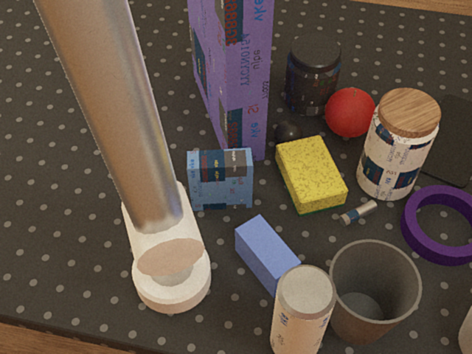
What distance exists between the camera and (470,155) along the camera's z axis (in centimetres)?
72.1

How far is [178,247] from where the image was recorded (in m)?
0.497

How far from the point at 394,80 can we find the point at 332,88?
13.9 centimetres

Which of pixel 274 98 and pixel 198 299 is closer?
pixel 198 299

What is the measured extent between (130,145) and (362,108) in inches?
16.13

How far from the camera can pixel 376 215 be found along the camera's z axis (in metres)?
0.675

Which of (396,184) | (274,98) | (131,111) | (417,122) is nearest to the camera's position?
(131,111)

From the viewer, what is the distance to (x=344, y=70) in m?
0.835

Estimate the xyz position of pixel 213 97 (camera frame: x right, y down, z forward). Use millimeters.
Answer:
(-30, -105, 702)

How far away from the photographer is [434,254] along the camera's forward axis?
0.622 meters

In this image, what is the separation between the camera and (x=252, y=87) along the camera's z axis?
0.612 m

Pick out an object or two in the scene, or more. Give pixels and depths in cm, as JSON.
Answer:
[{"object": "ball", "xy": [287, 132], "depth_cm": 71.1}]

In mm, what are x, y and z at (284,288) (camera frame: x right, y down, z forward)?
(43, 99, 472)

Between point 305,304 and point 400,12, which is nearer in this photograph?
point 305,304

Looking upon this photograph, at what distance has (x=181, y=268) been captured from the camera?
0.532 m

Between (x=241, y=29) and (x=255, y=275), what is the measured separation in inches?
11.06

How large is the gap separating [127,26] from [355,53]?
0.609 metres

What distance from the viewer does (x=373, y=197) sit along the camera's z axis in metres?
0.692
